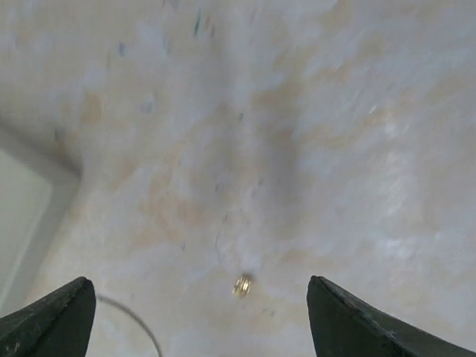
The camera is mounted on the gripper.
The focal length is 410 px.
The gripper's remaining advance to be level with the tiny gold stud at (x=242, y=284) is 56 mm.
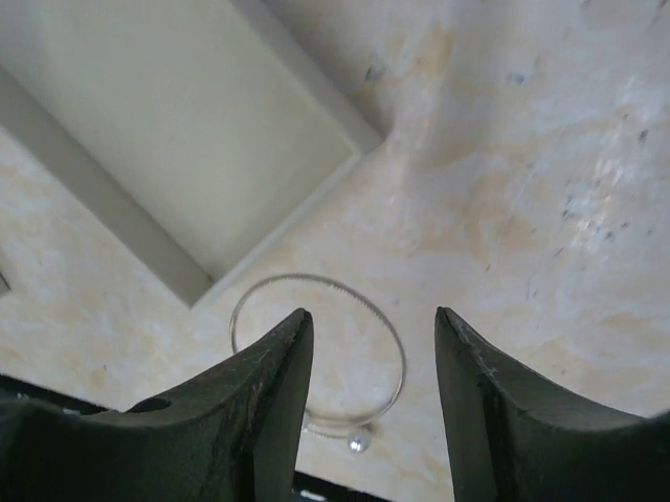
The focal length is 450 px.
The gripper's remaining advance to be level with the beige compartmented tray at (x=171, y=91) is 116 mm.
